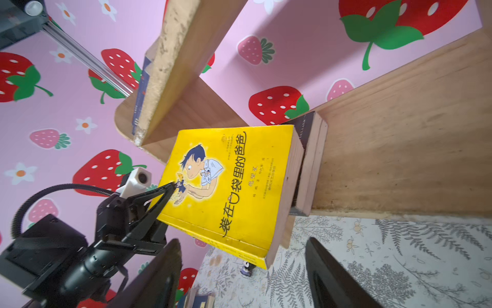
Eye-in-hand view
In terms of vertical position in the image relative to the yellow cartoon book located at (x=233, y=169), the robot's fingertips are further down.
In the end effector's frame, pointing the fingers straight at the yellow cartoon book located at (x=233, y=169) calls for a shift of 1.0 centimeters to the left and 2.9 centimeters down.
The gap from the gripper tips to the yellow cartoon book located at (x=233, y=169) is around 12.4 centimeters.
